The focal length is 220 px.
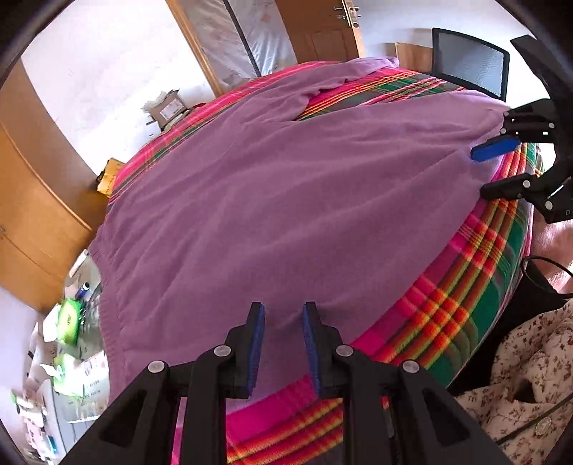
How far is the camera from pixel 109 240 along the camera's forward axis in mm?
247

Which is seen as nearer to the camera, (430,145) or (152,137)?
(430,145)

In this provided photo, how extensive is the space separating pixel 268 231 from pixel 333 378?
4.88 inches

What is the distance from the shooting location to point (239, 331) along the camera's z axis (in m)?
0.093

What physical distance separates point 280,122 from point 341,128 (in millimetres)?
87

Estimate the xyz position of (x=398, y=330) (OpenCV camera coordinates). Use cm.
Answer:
(6.6, 4.7, 10.9)

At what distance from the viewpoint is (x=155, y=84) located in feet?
2.774

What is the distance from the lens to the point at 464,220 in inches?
4.90

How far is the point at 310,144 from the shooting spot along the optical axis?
0.216 metres

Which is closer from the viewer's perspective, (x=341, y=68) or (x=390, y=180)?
(x=390, y=180)

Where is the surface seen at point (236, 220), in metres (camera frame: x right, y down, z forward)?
(-0.041, -0.026, 0.184)

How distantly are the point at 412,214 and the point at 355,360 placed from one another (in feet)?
0.392

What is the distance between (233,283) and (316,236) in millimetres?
68

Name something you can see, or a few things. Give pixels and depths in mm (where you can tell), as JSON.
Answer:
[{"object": "chair", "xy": [469, 64]}, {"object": "bed", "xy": [462, 286], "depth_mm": 105}, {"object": "purple garment", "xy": [287, 200], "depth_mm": 180}]

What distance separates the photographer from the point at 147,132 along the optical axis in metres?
1.023

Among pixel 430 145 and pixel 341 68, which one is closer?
pixel 430 145

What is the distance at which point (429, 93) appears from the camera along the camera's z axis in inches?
9.41

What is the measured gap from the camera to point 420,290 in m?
0.115
